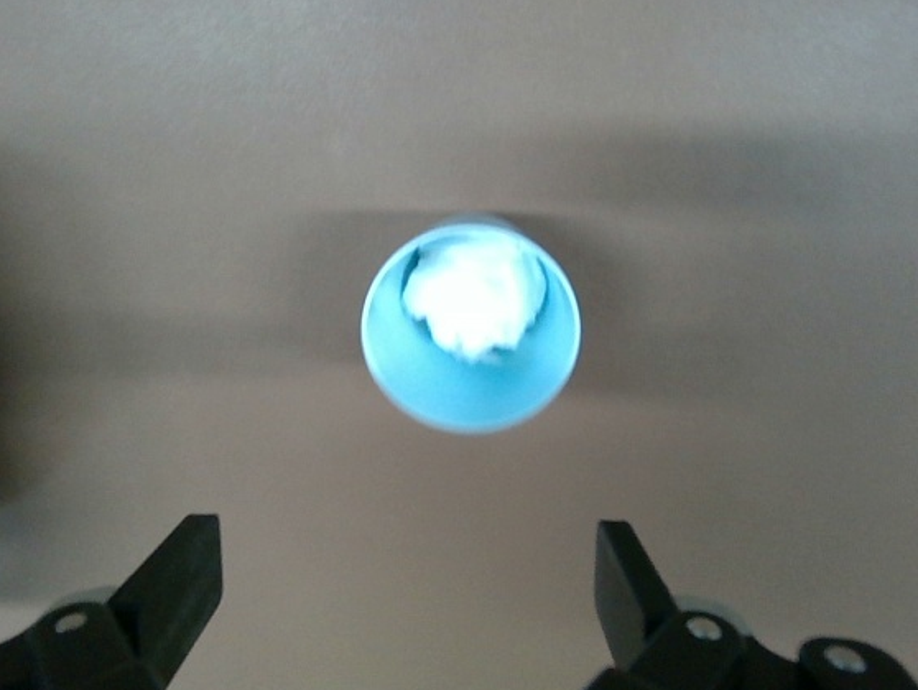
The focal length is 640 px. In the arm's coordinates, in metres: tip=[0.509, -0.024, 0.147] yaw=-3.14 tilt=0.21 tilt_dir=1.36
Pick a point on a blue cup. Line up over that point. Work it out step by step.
Blue cup: at (449, 392)
Going straight down, the gripper lands at: (432, 407)
Offset right in the picture ≈ 0.006 m
Offset up in the picture ≈ 0.001 m
Picture right, in the arm's axes = (cos(yaw), sin(yaw)) = (cos(-3.14), sin(-3.14)) = (-1.000, -0.002)
Picture up, in the arm's axes = (-sin(yaw), cos(yaw)) = (0.002, -1.000)
Move = offset right × picture right + offset up × picture up = 0.006 × (-1.000, -0.002) + 0.001 × (0.002, -1.000) = (-0.006, -0.001) m
Goal = tip + move = (0.509, -0.024) + (-0.006, -0.001) = (0.503, -0.025) m
Length of the move = √((-0.006)² + (-0.001)²) = 0.006 m
Lined up to begin with (within 0.02 m)? 0.006 < 0.02, so yes
